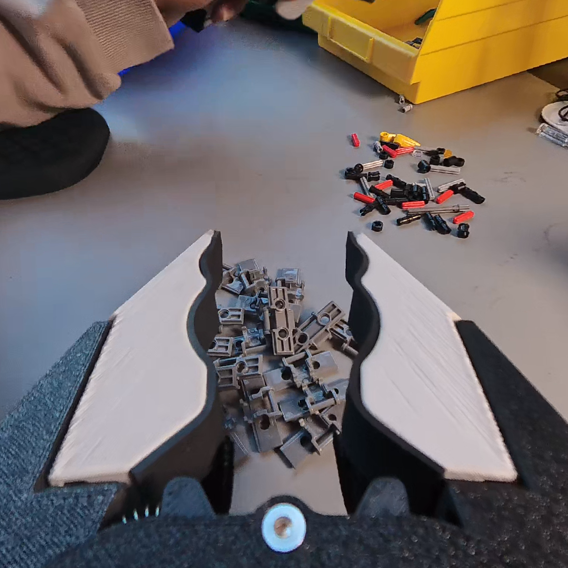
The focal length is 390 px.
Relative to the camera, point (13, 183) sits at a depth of 300 millimeters.
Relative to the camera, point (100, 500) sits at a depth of 60 millimeters.
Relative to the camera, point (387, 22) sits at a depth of 506 millimeters.
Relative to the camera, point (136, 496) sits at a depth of 64 millimeters.
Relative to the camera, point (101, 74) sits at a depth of 316 millimeters.
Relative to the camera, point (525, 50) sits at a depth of 393 millimeters.
